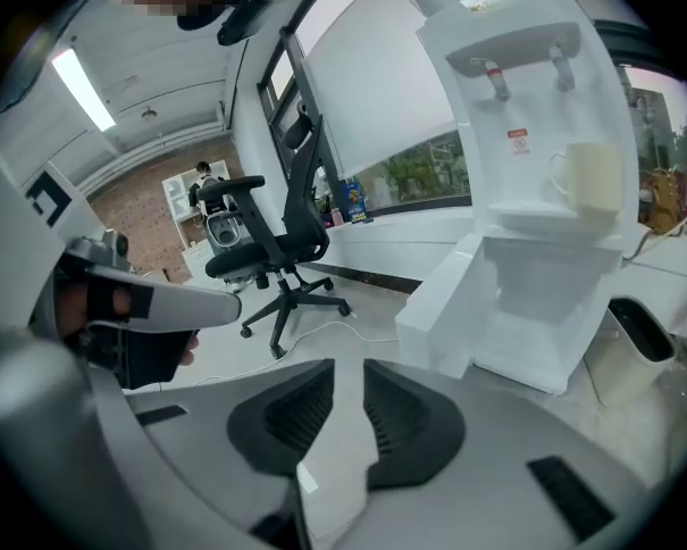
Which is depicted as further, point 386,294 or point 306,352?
point 386,294

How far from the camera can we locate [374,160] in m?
1.088

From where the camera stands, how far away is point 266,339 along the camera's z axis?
0.899 metres

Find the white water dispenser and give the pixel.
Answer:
(535, 151)

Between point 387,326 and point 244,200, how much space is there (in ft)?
2.475

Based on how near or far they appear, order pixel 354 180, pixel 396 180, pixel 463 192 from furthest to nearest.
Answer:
pixel 354 180, pixel 396 180, pixel 463 192

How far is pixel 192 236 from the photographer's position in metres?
2.247

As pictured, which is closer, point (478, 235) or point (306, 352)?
point (478, 235)

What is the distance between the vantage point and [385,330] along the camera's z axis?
0.707m

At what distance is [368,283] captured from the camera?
3.769 ft

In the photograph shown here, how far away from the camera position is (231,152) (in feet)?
7.705

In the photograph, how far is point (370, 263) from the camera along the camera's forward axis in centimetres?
103.9

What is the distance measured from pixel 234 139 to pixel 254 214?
3.208 meters

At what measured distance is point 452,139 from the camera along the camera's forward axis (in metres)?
0.657

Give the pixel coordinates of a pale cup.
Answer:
[592, 172]

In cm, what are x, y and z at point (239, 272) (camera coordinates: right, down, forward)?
(-42.7, -1.1, 63.7)

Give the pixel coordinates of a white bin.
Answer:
[626, 356]

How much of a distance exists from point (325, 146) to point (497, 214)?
60.22 inches

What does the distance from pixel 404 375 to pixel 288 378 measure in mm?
60

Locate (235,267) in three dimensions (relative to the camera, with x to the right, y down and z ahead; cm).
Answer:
(-41.4, -2.8, 59.5)
